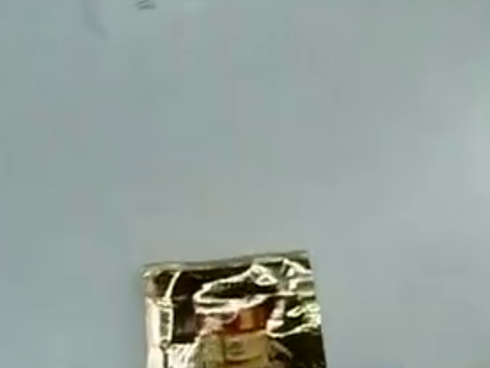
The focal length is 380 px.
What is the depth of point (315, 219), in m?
0.154
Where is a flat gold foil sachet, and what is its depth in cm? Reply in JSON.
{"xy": [238, 342], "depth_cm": 12.9}
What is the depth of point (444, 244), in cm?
14.7
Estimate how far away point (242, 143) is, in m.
0.175
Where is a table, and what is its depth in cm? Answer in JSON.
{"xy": [55, 112], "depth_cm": 19.0}
